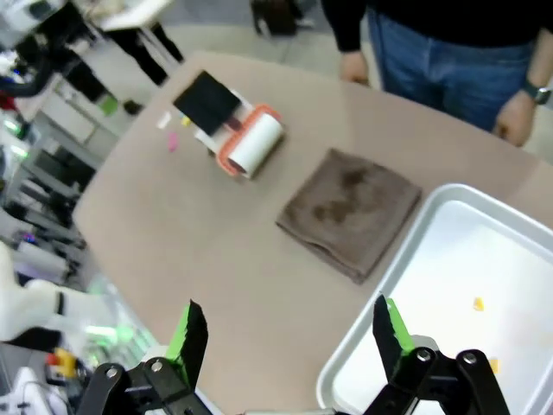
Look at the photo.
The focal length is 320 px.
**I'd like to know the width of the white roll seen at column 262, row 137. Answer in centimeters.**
4.9 centimeters.

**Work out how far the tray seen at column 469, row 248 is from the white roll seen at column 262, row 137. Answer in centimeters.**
36.6 centimeters.

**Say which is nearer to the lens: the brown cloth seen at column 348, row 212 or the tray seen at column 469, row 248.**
The tray.

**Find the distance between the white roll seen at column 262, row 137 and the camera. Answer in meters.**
0.520 meters.

